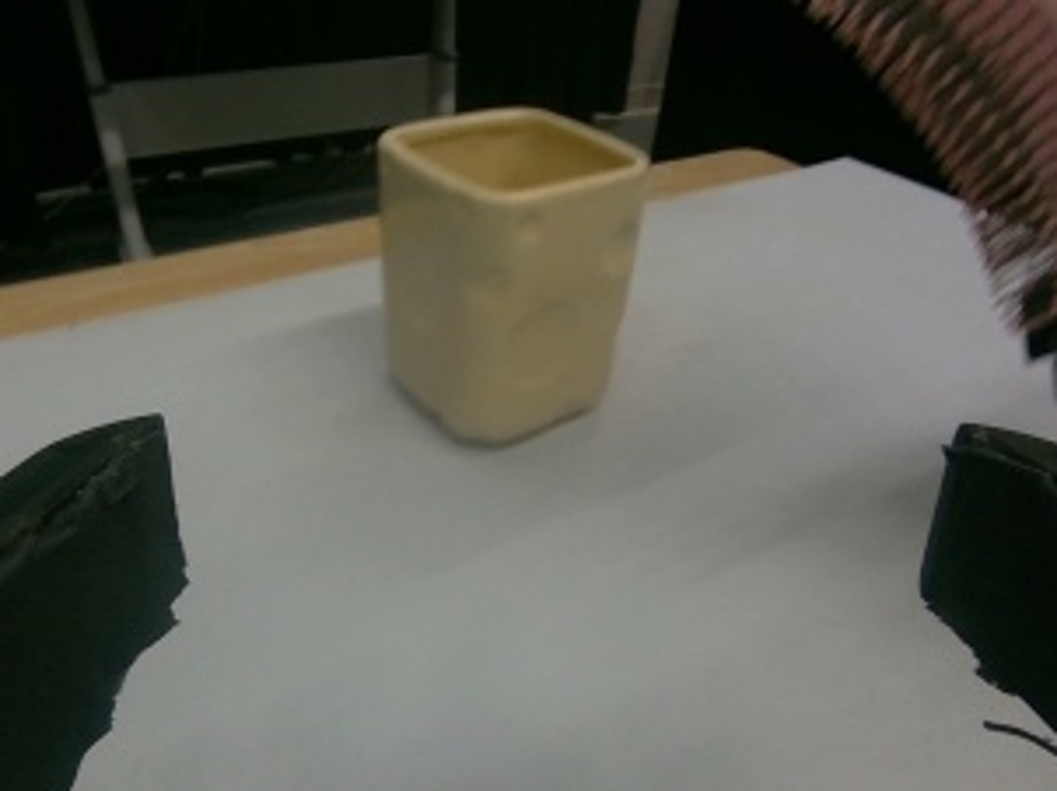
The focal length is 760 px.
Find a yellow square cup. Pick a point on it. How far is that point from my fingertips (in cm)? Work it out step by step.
Where the fingertips would meet: at (544, 471), depth ≈ 11.4 cm
Yellow square cup: at (498, 334), depth ≈ 27.6 cm
Forward = object depth - fingertip depth = 27.6 - 11.4 = 16.2 cm
Right of the fingertips ≈ -0.3 cm
Down from the fingertips ≈ -3.9 cm
Straight-line distance = √(forward² + right² + down²) = √(16.2² + (-0.3)² + (-3.9)²) = 16.7 cm
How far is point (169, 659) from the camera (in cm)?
23.2
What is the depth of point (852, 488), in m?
0.310
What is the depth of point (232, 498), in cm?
28.7
